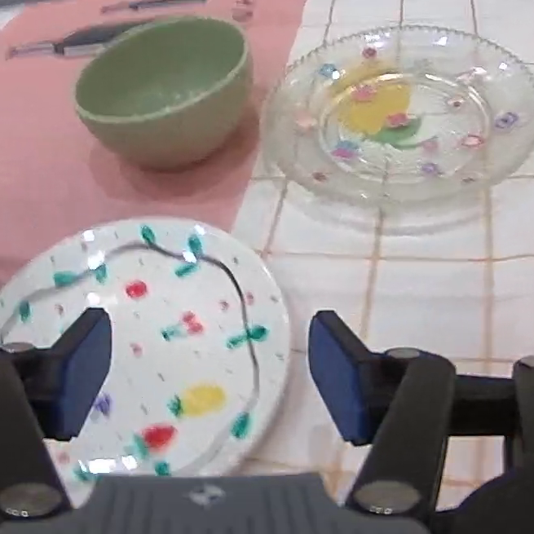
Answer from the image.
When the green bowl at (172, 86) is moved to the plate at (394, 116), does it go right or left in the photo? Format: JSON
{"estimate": "right"}
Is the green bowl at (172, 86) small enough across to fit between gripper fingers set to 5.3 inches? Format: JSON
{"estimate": true}
